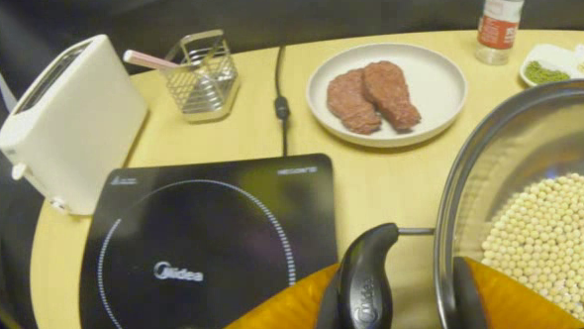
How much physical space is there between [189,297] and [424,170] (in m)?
0.27

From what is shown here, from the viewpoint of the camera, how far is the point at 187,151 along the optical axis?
1.371ft

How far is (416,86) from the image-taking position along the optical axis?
39.4cm

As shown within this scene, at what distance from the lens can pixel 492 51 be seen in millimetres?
375

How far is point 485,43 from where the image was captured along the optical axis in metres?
0.38

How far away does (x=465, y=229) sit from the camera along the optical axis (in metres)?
0.17

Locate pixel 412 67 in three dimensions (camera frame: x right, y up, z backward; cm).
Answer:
(17.2, 16.1, -41.7)

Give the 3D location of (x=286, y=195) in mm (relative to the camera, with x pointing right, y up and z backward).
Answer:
(-6, -30, -274)

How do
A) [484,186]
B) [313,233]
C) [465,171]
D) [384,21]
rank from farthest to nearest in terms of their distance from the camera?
[384,21]
[313,233]
[484,186]
[465,171]

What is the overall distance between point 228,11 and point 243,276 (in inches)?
18.71

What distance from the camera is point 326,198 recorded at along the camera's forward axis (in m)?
0.27

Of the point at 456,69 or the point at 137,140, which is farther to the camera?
the point at 137,140

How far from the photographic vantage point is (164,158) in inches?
16.52

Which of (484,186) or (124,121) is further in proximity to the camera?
(124,121)

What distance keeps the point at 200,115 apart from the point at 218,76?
0.07 metres

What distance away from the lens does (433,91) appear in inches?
15.00

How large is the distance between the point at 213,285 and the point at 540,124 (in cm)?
28.3

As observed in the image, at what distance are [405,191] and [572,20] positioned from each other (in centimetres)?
58.5

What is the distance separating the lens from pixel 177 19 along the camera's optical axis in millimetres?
504

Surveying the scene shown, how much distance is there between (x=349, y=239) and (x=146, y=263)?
0.642 ft

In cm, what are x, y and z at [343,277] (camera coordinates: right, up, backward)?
(1.9, -5.5, -12.7)

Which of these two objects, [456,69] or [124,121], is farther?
[124,121]

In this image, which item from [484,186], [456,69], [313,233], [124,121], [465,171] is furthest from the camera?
[124,121]
